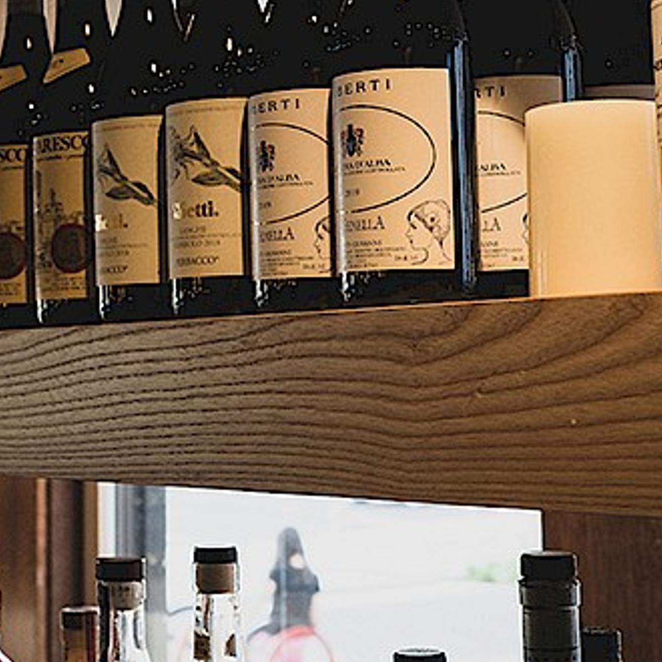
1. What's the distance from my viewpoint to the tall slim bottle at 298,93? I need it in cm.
179.2 centimetres.
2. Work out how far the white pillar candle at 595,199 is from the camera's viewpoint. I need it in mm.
1634 millimetres.
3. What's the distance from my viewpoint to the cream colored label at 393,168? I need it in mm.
1717 millimetres.
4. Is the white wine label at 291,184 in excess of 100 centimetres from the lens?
Yes.
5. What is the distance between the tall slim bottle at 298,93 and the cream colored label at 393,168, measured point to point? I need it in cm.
10.1 centimetres.
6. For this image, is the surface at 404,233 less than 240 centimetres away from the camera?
Yes.
